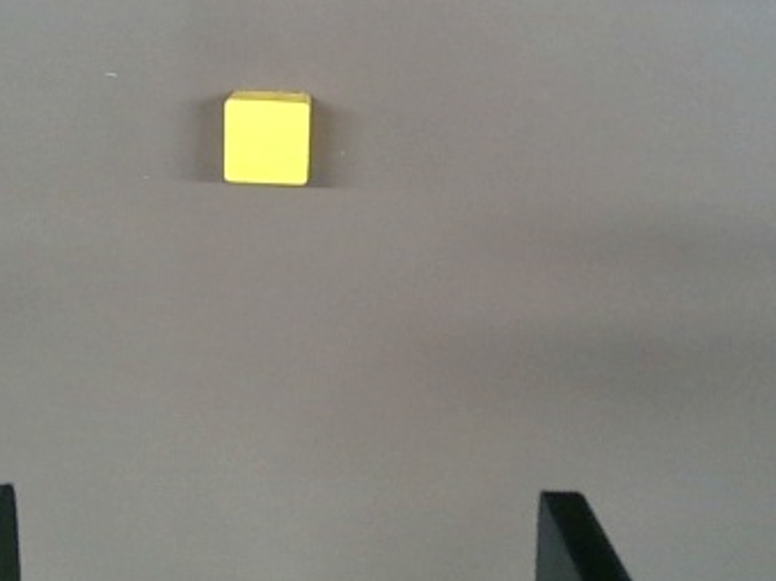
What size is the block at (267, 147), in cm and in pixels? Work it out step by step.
Real span ≈ 5.4 cm
Endpoints: (267, 92), (267, 184)
Span in pixels = 184 - 92 = 92 px
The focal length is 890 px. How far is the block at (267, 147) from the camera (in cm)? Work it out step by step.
Depth = focal length * real span / span in pixels = 890 * 5.4 / 92 = 52.2 cm
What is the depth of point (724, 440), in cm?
62.4
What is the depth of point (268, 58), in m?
0.561
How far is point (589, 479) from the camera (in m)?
0.629
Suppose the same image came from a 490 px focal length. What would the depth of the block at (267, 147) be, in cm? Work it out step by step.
Depth = focal length * real span / span in pixels = 490 * 5.4 / 92 = 28.8 cm
